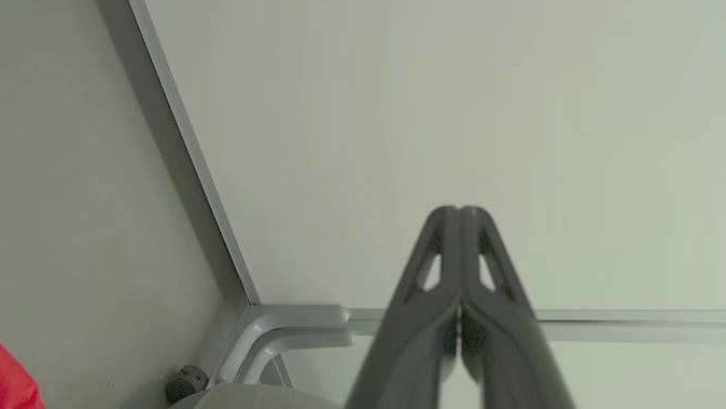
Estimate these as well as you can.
<question>Please report the distance between the lens and the point at (309,275).</question>
<answer>0.972 metres</answer>
<question>Compared with the point at (627,22), is the point at (315,199) closer to the camera? Answer yes or no.</question>
<answer>no</answer>
<question>How far off is the point at (138,183) from whoever took this picture?</question>
<answer>0.861 metres</answer>
<question>Could you estimate how far the point at (429,142) is from the camera?</question>
<answer>0.784 metres</answer>
<question>Find the depth of the point at (687,241).</question>
<answer>0.770 metres</answer>
<question>From the camera, how far is the point at (656,255)?</question>
<answer>0.798 metres</answer>
